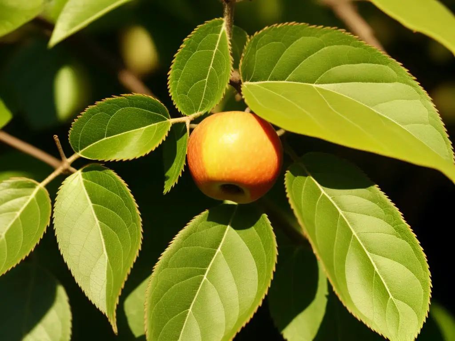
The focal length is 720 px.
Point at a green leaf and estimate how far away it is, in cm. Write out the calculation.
Location: (97, 234)
Edge pixels: (89, 166), (115, 331)
Apparent size = sqrt((115 - 89)^2 + (331 - 166)^2) = 167 px
True size: about 7.4 cm
Distance from the camera = focal length * true size / apparent size = 720 * 7.4 / 167 = 31.9 cm
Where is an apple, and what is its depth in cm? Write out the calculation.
Location: (234, 156)
Edge pixels: (188, 144), (280, 168)
Apparent size = sqrt((280 - 188)^2 + (168 - 144)^2) = 95 px
True size: about 4.1 cm
Distance from the camera = focal length * true size / apparent size = 720 * 4.1 / 95 = 31.1 cm
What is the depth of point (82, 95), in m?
0.453
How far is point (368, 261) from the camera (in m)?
0.308
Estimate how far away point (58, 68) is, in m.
0.459
